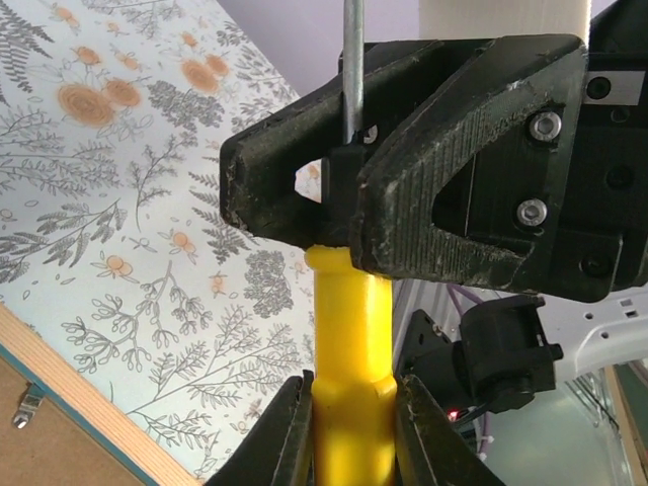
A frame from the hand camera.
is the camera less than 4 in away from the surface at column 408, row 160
Yes.
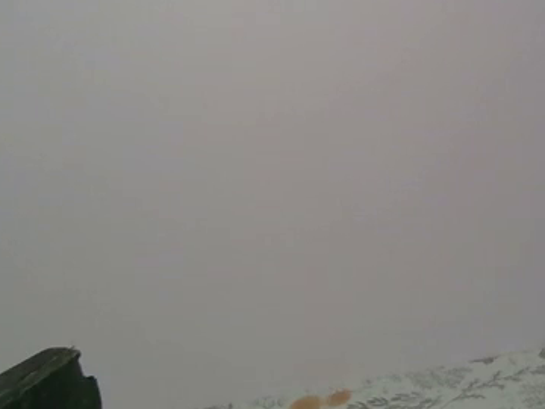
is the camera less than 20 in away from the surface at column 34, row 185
No.
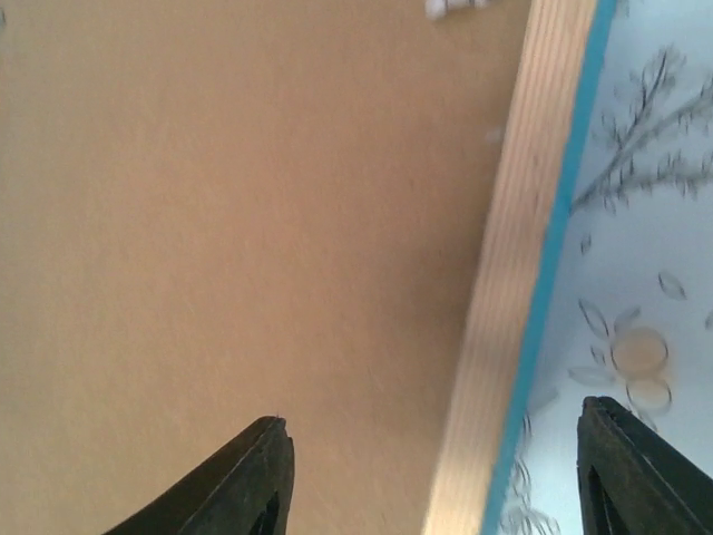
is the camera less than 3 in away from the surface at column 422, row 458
No.
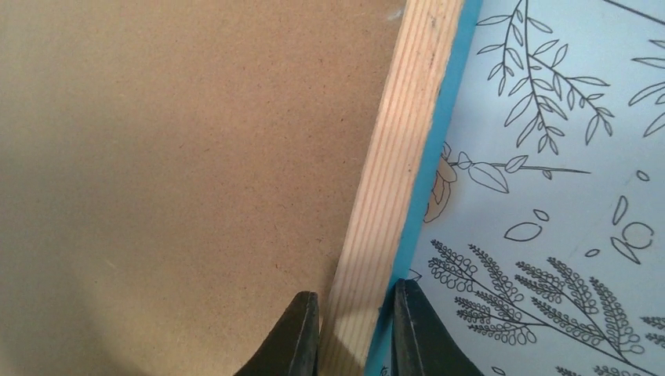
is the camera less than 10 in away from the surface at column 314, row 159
Yes.
